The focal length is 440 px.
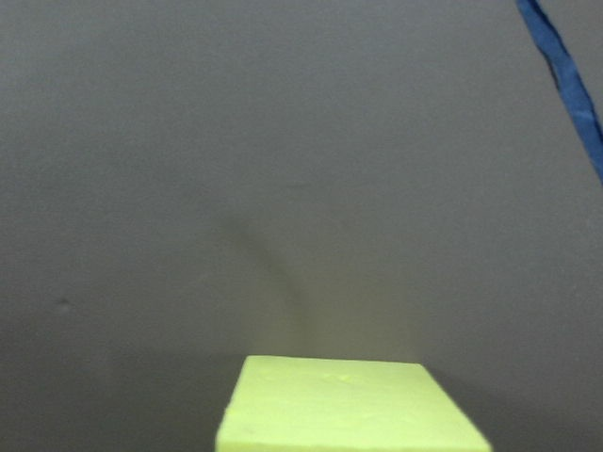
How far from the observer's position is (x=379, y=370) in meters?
0.147

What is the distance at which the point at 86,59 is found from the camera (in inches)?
6.10

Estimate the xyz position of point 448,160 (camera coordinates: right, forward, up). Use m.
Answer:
(0.053, 0.157, 0.024)

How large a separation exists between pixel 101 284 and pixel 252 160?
0.070 meters

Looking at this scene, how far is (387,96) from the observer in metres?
0.157

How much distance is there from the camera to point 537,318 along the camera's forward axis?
158 millimetres

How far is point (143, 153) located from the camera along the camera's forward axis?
155mm

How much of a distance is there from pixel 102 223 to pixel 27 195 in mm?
28

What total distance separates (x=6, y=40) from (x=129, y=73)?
4.6 cm

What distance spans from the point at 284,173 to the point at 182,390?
85mm

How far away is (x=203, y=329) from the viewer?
0.156 m

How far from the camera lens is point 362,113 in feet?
0.514

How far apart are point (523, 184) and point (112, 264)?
0.150 metres

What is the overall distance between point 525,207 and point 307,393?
102mm

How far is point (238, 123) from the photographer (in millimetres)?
156

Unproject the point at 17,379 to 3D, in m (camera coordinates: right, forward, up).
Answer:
(-0.101, 0.155, -0.053)

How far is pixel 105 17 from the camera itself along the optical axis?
15.5cm

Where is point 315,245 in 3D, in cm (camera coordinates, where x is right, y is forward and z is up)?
(0.5, 15.6, -0.6)
